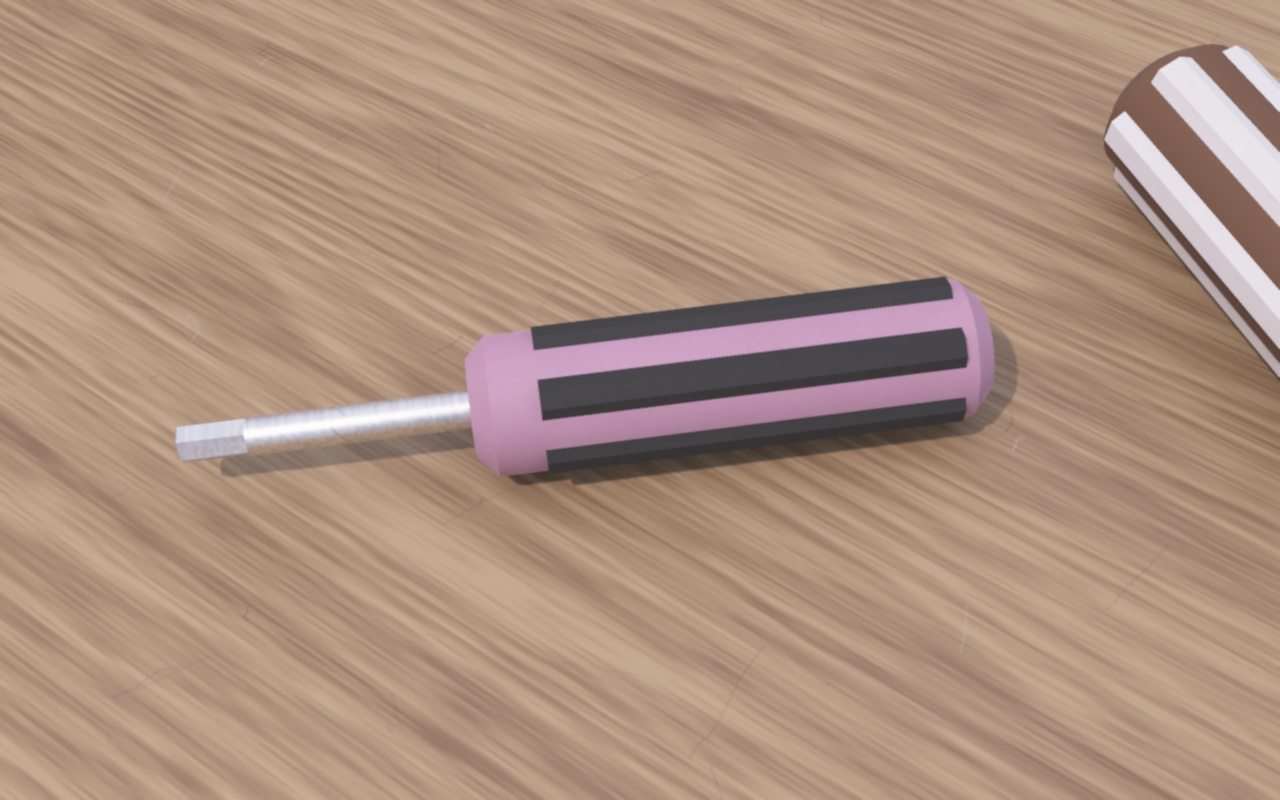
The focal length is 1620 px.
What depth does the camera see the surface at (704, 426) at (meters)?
Roughly 0.231 m.
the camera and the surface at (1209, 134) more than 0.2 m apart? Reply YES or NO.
YES.
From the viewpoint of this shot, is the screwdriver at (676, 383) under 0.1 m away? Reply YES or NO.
NO.
